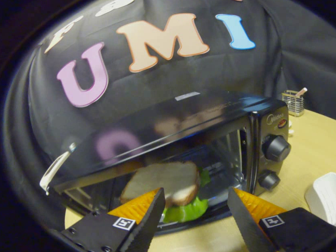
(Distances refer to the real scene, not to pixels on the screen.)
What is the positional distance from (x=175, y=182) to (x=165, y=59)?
53.6cm

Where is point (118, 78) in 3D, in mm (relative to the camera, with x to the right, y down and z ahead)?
(-224, -238, 515)

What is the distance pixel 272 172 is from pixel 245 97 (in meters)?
0.126

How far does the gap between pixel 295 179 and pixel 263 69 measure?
0.691 meters

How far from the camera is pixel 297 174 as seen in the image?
15.7cm

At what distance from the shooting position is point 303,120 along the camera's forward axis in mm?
302

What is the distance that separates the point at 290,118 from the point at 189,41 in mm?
580

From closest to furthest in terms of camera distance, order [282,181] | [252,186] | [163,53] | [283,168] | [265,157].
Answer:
[265,157] → [252,186] → [282,181] → [283,168] → [163,53]

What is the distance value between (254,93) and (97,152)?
0.760 metres

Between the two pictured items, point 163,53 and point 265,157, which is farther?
point 163,53

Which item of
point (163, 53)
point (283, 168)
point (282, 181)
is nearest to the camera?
point (282, 181)

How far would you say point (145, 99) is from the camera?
563 millimetres

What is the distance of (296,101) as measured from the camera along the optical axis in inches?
12.64

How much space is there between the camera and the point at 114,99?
548mm

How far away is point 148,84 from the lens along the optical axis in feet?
1.767

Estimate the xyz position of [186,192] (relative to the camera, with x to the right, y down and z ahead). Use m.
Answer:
(0.018, 0.088, 0.136)

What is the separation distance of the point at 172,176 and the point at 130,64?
1.739ft

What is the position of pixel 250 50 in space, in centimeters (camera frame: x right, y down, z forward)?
(39.5, -48.4, 49.0)

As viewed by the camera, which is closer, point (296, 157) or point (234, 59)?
point (296, 157)

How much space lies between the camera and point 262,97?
13.0 cm

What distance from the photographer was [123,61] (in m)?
0.486

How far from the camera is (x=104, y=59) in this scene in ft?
1.554

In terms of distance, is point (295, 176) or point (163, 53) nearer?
point (295, 176)
